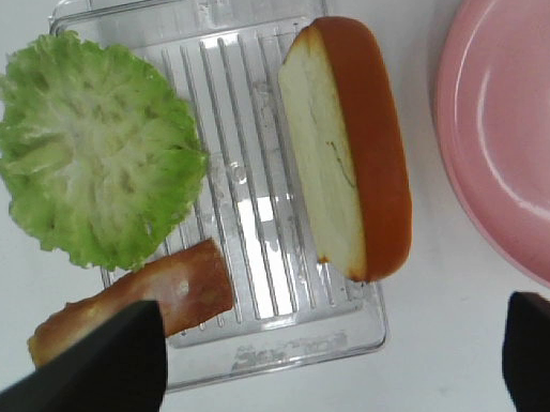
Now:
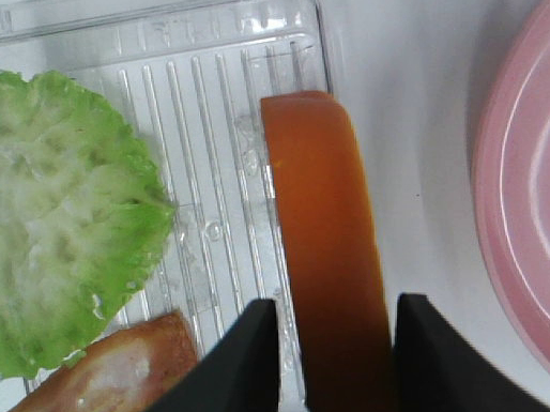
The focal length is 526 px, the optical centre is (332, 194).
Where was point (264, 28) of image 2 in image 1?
[274, 12]
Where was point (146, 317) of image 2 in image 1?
[184, 246]
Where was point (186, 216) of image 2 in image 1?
[216, 162]
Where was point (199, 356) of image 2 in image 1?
[229, 274]
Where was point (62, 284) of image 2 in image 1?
[126, 209]
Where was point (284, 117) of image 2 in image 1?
[324, 27]
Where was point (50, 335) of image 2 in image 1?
[120, 246]
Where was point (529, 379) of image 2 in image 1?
[488, 277]
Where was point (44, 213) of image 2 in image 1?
[113, 152]
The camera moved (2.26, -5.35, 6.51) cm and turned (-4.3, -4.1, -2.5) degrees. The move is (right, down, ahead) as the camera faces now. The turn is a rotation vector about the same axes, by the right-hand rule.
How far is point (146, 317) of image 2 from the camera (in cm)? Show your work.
Same point in image 1: (184, 246)
Lens distortion: small
Corrected for the turn = (184, 246) rotated by (4.3, 4.1, 2.5) degrees = (223, 200)
Shift in y = 200 − 317 = -117 px
Pixels from centre = 200 − 194 = 6 px
Depth = (focal length × move down − pixels from centre × move ahead) ÷ shift = (526 × (-5.35) − 6 × 6.51) ÷ (-117) = (-2814.1 − 39.06) ÷ (-117) = -2853.16 ÷ (-117) = 24.4 cm
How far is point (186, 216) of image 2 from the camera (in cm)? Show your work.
Same point in image 1: (216, 162)
Lens distortion: small
Corrected for the turn = (216, 162) rotated by (4.3, 4.1, 2.5) degrees = (257, 119)
Shift in y = 119 − 216 = -97 px
Pixels from centre = 119 − 194 = -75 px
Depth = (focal length × move down − pixels from centre × move ahead) ÷ shift = (526 × (-5.35) − (-75) × 6.51) ÷ (-97) = (-2814.1 − (-488.25)) ÷ (-97) = -2325.85 ÷ (-97) = 24.0 cm
